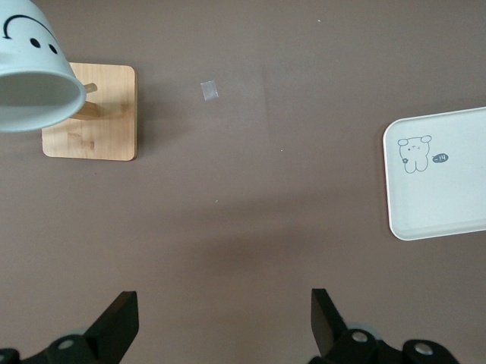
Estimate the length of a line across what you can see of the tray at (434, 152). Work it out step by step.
True span ~ 21.7 cm
Edge pixels: (433, 115), (442, 235)
Span in pixels = sqrt((442 - 433)**2 + (235 - 115)**2) = 120 px
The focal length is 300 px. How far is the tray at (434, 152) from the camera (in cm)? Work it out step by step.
Depth = focal length * true span / span in pixels = 300 * 21.7 / 120 = 54.2 cm
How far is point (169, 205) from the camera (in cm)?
53.2
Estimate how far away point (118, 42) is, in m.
0.494
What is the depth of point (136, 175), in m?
0.525
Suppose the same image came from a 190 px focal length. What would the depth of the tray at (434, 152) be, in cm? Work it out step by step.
Depth = focal length * true span / span in pixels = 190 * 21.7 / 120 = 34.4 cm
